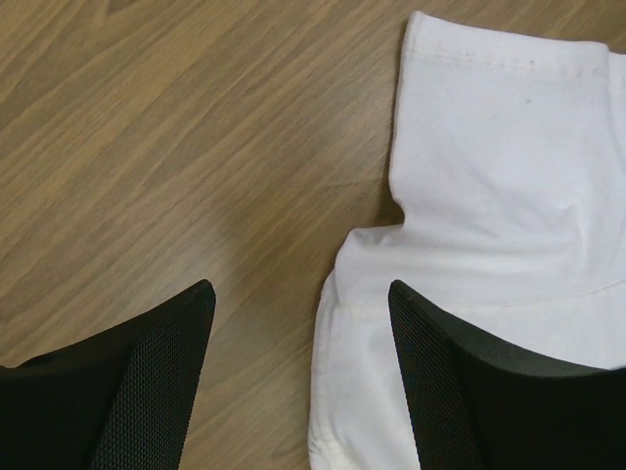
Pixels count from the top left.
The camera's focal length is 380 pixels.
side-to-side offset of the cloth @ x=507, y=173 from fingertips
Use centimetres. Reply in plain English.
That's 11.5 centimetres right.
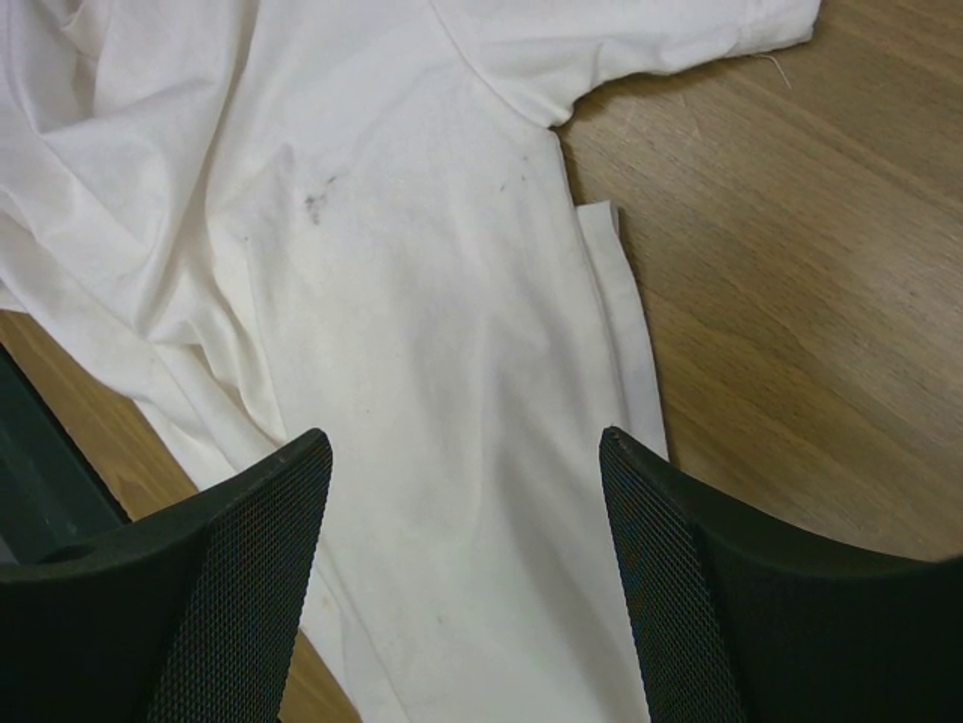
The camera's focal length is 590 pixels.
side-to-side offset of the white t-shirt @ x=289, y=217 from fingertips
Use centimetres. Reply in plain English.
That's 7.7 centimetres left.
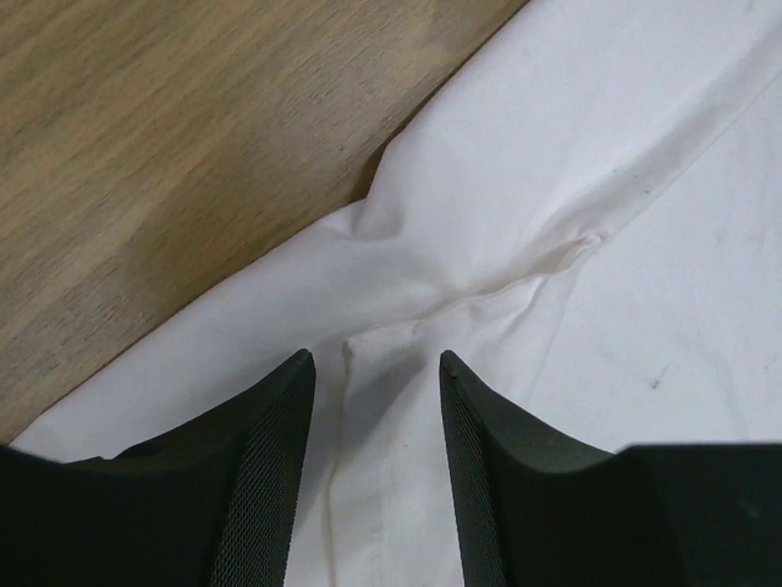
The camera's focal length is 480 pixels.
side-to-side offset of the white cloth @ x=604, y=110 from fingertips
Use centimetres. Reply in plain English.
That's 9.0 centimetres right.
